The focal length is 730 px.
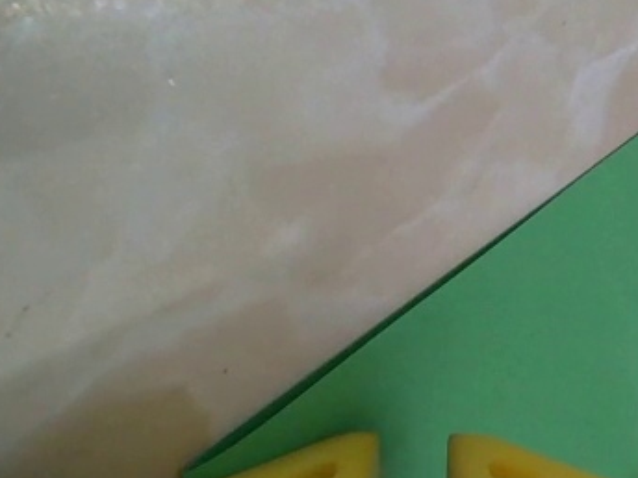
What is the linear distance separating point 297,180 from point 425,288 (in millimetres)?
28

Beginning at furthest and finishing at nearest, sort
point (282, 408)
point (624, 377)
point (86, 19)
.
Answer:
point (624, 377) > point (282, 408) > point (86, 19)

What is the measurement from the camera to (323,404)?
89mm

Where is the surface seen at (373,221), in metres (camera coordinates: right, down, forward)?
(0.007, -0.002, 0.086)

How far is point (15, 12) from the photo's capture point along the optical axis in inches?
2.21

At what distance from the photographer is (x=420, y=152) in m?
0.089

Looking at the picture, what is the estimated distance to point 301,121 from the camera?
0.076m

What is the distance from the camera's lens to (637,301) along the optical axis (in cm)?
14.1

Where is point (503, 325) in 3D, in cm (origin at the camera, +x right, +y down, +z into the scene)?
(2.8, 1.3, 11.1)

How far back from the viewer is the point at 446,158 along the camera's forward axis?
0.092 metres

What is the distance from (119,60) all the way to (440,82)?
4.1 centimetres

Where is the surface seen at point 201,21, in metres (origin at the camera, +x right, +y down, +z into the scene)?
(-0.010, -0.019, 0.066)

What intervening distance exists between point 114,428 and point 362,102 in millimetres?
41

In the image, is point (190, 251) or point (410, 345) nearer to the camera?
point (190, 251)

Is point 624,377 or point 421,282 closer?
point 421,282

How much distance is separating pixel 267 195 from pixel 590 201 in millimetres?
66

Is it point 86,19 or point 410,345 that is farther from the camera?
point 410,345

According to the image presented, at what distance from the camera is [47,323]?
2.54 inches

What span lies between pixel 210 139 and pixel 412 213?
0.031 metres

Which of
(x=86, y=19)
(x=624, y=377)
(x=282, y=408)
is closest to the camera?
(x=86, y=19)

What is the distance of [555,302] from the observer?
0.119 metres

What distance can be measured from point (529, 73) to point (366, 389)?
1.91 inches

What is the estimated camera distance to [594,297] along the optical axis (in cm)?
12.8
